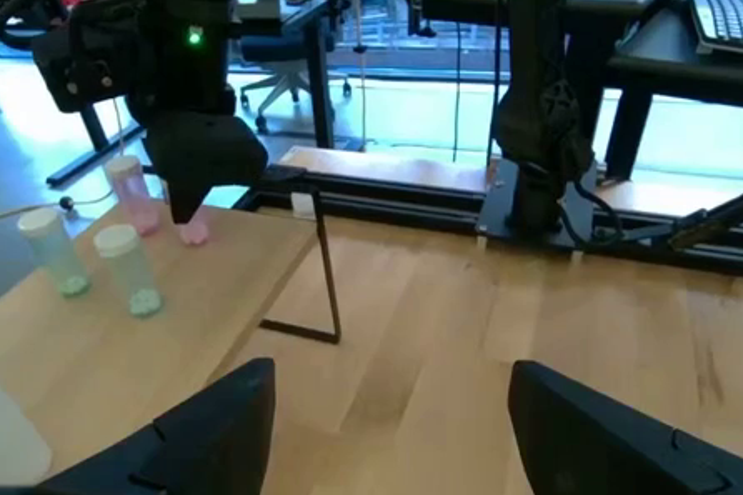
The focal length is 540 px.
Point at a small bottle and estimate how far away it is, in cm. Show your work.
Pixel: (42, 227)
Endpoints: (33, 210), (75, 293)
Apparent span = sqrt((75 - 33)**2 + (293 - 210)**2) = 93 px
Actual span ~ 6.5 cm
Distance from the camera = focal length * actual span / apparent span = 540 * 6.5 / 93 = 37.7 cm
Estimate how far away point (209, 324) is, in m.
0.360
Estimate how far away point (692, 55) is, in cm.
87.0
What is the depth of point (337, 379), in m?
0.505
